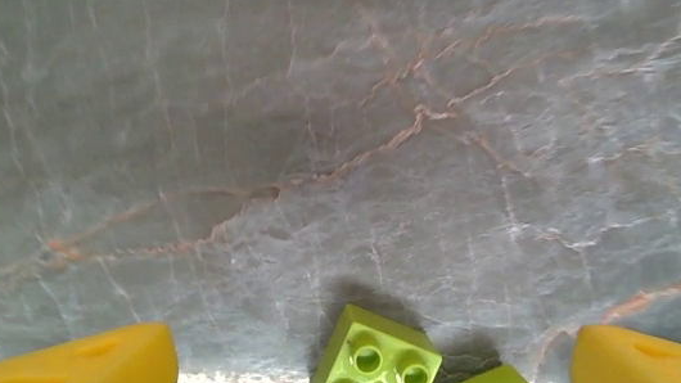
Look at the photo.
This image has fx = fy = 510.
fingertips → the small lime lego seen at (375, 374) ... 69 mm
